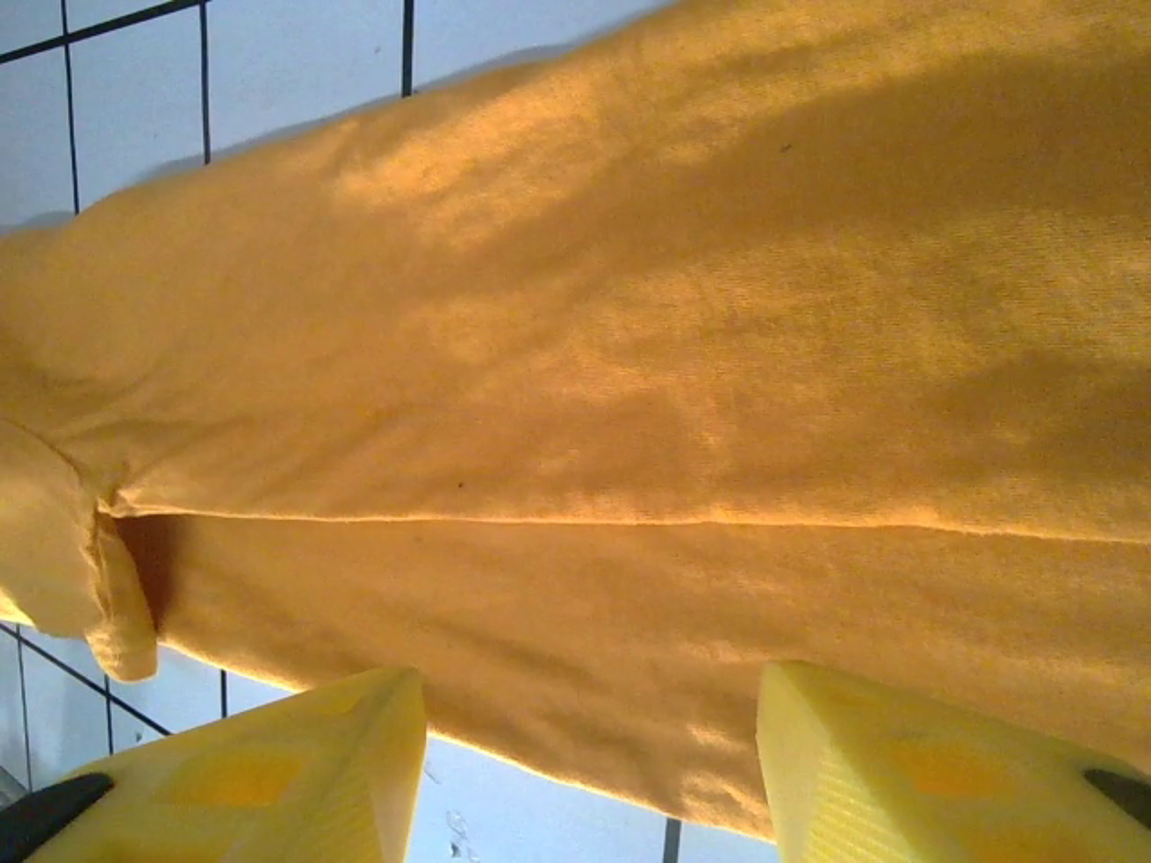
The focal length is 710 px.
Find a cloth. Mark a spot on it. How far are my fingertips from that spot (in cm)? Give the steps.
Where the fingertips would meet: pixel (590, 701), depth ≈ 9.3 cm
Cloth: pixel (605, 378), depth ≈ 17.1 cm
Ahead = object depth − fingertip depth = 17.1 − 9.3 = 7.8 cm
Right of the fingertips ≈ 0.5 cm
Down from the fingertips ≈ -4.9 cm
Total distance = √(ahead² + right² + down²) = √(7.8² + 0.5² + (-4.9)²) = 9.2 cm
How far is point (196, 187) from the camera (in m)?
0.253
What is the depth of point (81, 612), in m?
0.282
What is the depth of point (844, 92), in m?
0.136
